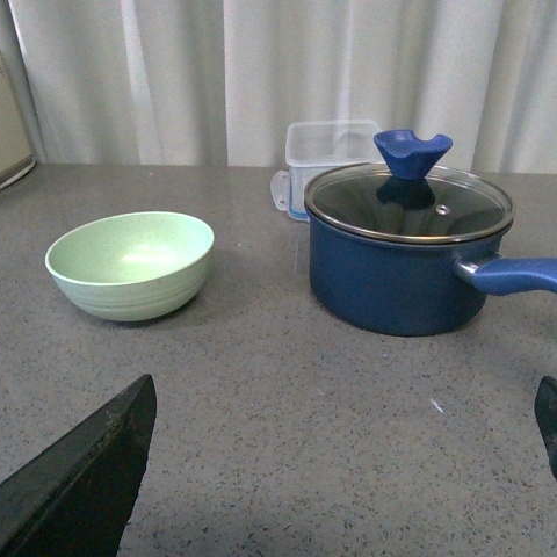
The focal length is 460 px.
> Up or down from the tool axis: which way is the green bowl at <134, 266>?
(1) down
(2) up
(1) down
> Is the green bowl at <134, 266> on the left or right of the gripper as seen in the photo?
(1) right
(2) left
(2) left
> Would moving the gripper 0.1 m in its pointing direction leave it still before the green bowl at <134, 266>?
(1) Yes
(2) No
(1) Yes
